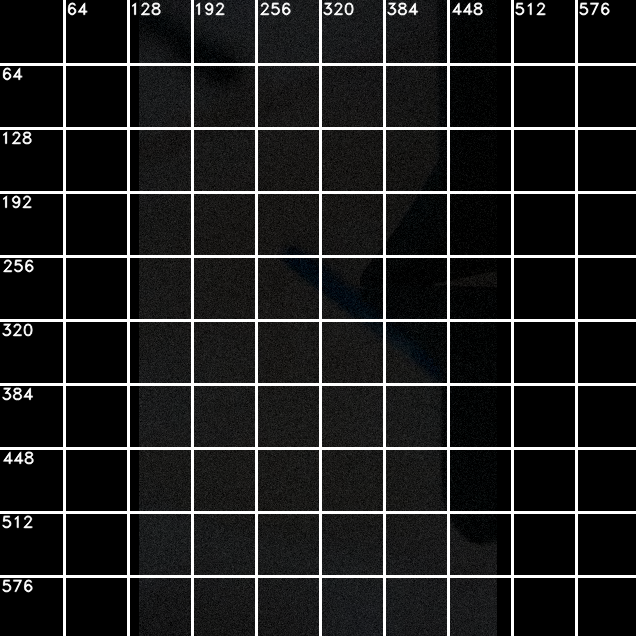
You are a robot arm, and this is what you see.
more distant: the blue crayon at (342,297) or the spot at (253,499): The spot at (253,499).
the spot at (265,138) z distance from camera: 12.5cm.
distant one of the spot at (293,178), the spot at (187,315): The spot at (187,315).
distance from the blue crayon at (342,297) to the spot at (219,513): 13.1cm.
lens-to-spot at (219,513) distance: 16.4cm.
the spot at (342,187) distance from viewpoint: 11.6cm.
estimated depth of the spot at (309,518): 14.2cm.
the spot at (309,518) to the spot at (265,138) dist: 16.1cm.
